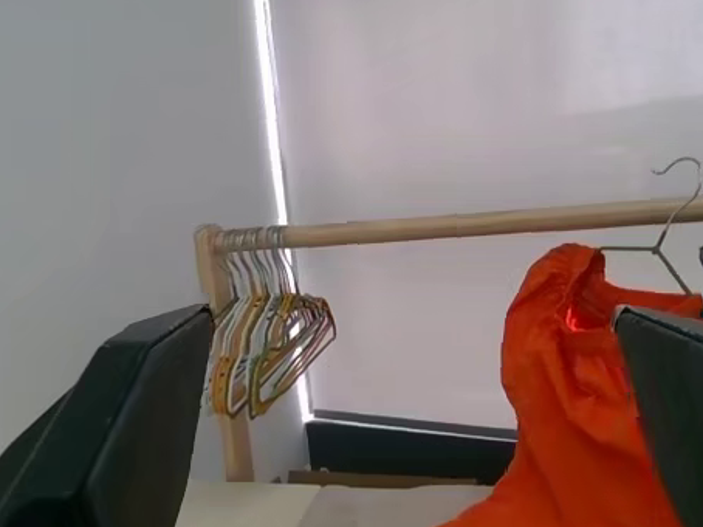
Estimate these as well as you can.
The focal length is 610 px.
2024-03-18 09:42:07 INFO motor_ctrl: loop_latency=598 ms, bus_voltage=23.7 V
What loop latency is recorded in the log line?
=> 598 ms
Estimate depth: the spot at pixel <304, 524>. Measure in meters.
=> 0.689m.
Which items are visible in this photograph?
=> A wooden rail, several clothes hangers, an orange garment, a window blind and two dark gripper fingers are visible.
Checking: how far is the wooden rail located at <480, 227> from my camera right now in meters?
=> 0.684m.
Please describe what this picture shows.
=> The picture shows a wooden clothes rail with a cluster of hangers at its left end and a bright garment near a wire hanger on the right, seen between two dark gripper fingers in front of a pale blind.
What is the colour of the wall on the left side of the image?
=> The wall on the left side is pale grey.
